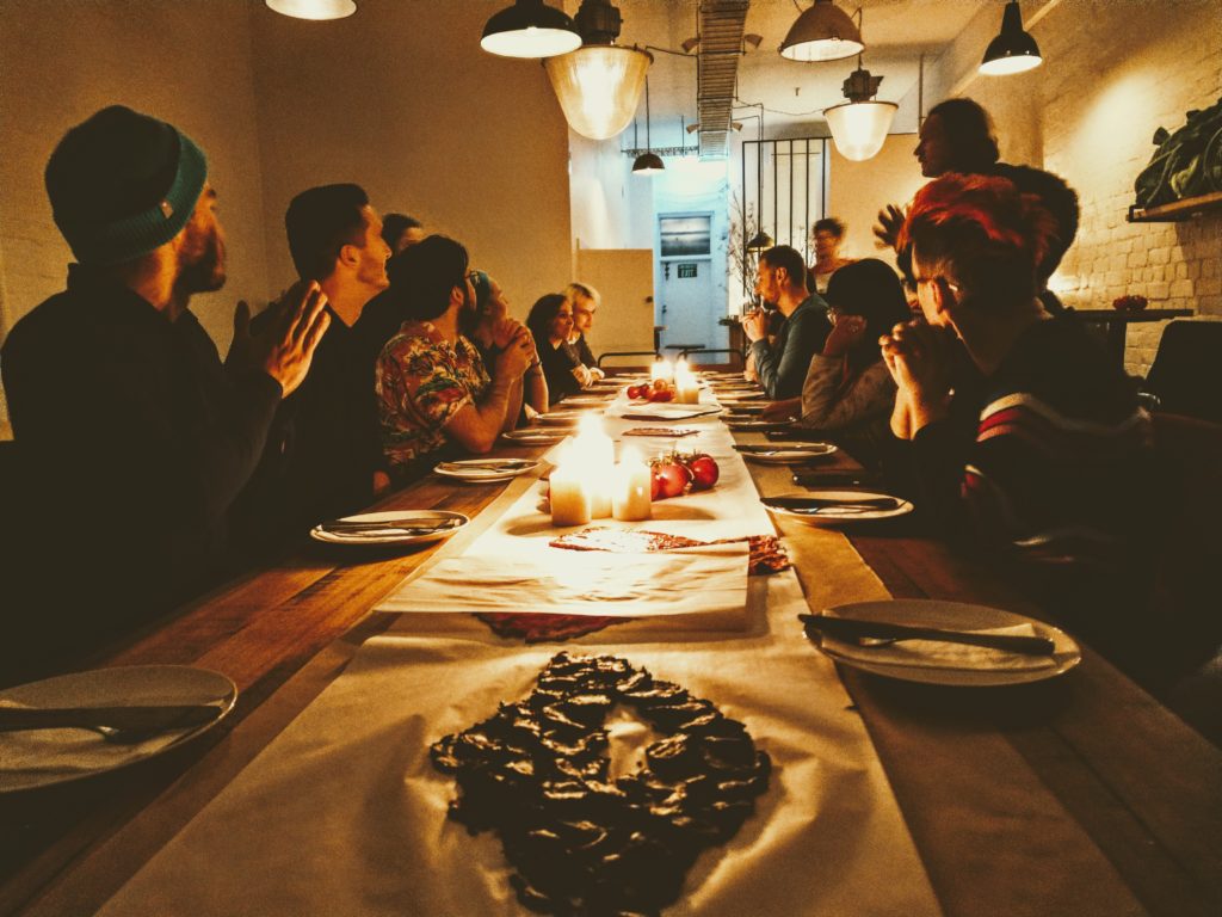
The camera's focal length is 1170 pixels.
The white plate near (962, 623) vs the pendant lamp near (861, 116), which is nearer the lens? The white plate.
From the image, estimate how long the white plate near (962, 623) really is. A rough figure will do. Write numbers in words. Twenty-three centimetres.
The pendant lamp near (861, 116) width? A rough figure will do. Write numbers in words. Twenty-eight centimetres.
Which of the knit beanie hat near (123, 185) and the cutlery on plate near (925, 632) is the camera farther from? The knit beanie hat.
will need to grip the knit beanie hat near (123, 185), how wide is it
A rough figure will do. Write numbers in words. Twenty centimetres.
